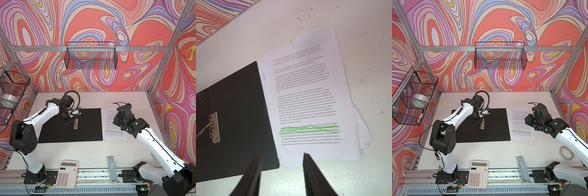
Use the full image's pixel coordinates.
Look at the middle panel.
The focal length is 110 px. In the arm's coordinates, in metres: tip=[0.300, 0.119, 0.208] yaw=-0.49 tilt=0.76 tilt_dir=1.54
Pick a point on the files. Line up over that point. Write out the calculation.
Files: at (308, 101)
Spot straight below the gripper: (310, 134)
Error right in the image ≈ -0.002 m
Error up in the image ≈ 0.076 m
Image right, in the arm's axes = (cos(yaw), sin(yaw)) = (cos(-0.49), sin(-0.49)) = (0.882, -0.471)
Image up, in the arm's axes = (-sin(yaw), cos(yaw)) = (0.471, 0.882)
Move = error right × image right + error up × image up = -0.002 × (0.882, -0.471) + 0.076 × (0.471, 0.882) = (0.034, 0.068) m
Goal = tip + move = (0.300, 0.119) + (0.034, 0.068) = (0.334, 0.187) m
Length of the move = √(0.034² + 0.068²) = 0.076 m
Already lined up (within 0.02 m)? 0.076 ≥ 0.02, so no
